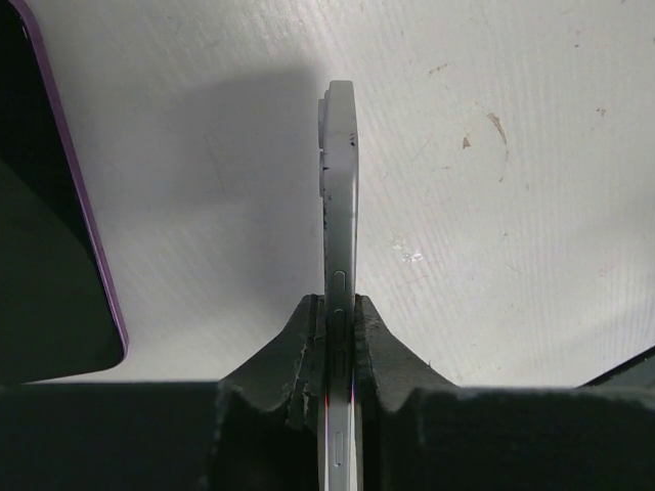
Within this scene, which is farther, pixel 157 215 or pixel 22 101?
pixel 157 215

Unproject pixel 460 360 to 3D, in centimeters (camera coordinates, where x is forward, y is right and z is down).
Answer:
(27.0, 8.2, 7.1)

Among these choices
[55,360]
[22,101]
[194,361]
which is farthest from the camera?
[194,361]

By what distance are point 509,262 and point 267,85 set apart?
15.9 centimetres

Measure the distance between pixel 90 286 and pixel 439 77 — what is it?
0.521ft

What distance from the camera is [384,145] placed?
0.184 metres

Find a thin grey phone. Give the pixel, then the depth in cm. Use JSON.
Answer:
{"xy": [339, 184], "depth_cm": 9.7}

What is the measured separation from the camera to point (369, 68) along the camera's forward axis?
167mm

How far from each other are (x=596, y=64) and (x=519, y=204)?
0.229 ft

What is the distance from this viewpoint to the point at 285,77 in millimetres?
160

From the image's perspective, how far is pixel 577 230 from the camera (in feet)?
0.791

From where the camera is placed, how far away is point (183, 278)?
0.625 ft

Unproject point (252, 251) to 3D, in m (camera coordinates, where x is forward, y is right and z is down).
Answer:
(0.193, -0.032, 0.002)

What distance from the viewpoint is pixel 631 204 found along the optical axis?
9.53 inches

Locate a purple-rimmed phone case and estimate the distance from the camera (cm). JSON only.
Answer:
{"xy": [0, 205], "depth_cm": 14.9}

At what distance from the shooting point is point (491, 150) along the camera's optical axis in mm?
199

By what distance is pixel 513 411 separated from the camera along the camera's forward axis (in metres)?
0.032

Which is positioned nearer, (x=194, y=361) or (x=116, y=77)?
(x=116, y=77)

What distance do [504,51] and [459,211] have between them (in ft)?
0.236
